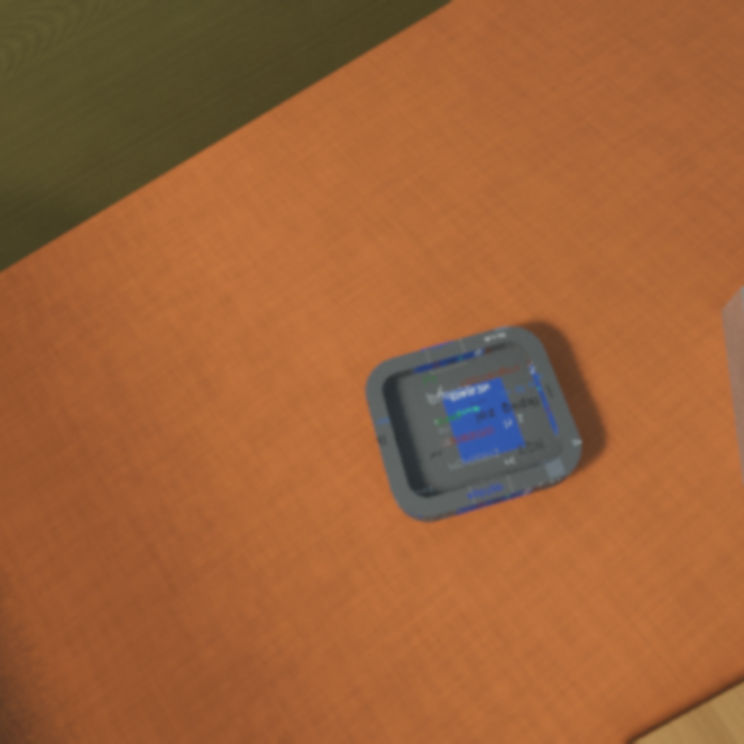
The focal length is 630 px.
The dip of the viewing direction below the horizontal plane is 67°.
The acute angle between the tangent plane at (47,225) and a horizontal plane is 90°.
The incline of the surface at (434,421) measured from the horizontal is 0°.
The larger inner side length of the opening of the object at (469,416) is 6.8 cm.
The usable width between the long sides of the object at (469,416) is 5.8 cm.
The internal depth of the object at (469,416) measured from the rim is 0.8 cm.
